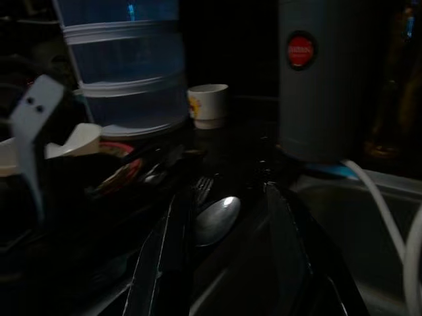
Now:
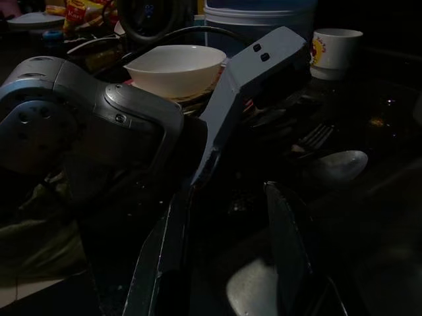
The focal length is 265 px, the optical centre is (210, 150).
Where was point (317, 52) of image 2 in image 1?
[195, 107]
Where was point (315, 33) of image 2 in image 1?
[188, 91]
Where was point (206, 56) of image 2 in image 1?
[83, 133]
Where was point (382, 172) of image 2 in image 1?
[264, 206]
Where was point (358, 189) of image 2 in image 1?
[247, 230]
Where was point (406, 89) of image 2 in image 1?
[275, 124]
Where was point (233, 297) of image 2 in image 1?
out of view
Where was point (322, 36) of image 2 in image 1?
[194, 93]
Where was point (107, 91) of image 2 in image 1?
out of view
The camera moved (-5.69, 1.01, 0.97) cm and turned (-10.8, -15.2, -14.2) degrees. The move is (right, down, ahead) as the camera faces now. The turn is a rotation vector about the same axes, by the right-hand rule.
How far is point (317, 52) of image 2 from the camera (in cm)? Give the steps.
In image 1: (195, 107)
Lens distortion: small
Without the rotation = (195, 107) rotated by (10.8, 15.2, 14.2) degrees = (285, 58)
Shift in x = 285 - 317 = -32 px
Pixels from centre = 285 - 210 = 75 px
Depth = (focal length · move right - pixels from centre · move ahead) / shift = (265 · (-5.69) - 75 · 0.97) / (-32) = (-1507.85 - 72.75) / (-32) = -1580.6 / (-32) = 49.4 cm
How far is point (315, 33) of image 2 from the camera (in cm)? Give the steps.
In image 1: (188, 91)
Lens distortion: small
Without the rotation = (188, 91) rotated by (10.8, 15.2, 14.2) degrees = (283, 39)
Shift in x = 283 - 315 = -32 px
Pixels from centre = 283 - 210 = 73 px
Depth = (focal length · move right - pixels from centre · move ahead) / shift = (265 · (-5.69) - 73 · 0.97) / (-32) = (-1507.85 - 70.81) / (-32) = -1578.66 / (-32) = 49.3 cm
